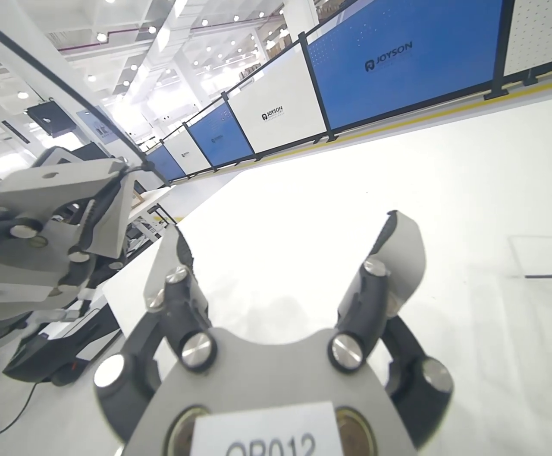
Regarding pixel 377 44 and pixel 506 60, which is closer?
pixel 506 60

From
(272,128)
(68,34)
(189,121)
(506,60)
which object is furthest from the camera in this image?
(68,34)

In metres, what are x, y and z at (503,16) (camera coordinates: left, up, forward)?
(-1.530, 1.370, 1.300)

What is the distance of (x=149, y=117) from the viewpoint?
18.328 feet

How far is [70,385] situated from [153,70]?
22.695 feet

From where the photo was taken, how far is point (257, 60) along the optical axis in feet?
21.01

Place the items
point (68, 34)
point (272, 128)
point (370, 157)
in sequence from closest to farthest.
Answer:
point (370, 157)
point (272, 128)
point (68, 34)

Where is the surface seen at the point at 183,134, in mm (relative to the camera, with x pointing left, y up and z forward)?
(1851, 1613, 3755)

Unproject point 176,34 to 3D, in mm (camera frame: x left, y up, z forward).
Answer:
(2794, 4923, 5204)

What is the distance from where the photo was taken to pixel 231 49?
5923 mm

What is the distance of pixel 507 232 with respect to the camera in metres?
0.18

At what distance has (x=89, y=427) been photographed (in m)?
0.95

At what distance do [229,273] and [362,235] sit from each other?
0.21 metres

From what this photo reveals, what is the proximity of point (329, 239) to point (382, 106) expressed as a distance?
231.1 cm

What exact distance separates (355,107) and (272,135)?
1209mm

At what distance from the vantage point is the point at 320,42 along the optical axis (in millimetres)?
1914

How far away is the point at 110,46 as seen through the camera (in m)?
4.89

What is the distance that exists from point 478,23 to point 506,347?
7.610 feet

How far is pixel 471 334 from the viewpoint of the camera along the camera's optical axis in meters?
0.14

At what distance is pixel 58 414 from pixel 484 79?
12.161ft

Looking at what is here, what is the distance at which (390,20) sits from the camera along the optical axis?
62.84 inches

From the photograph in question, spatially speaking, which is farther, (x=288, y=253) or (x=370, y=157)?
(x=370, y=157)

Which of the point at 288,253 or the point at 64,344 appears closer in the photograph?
the point at 288,253
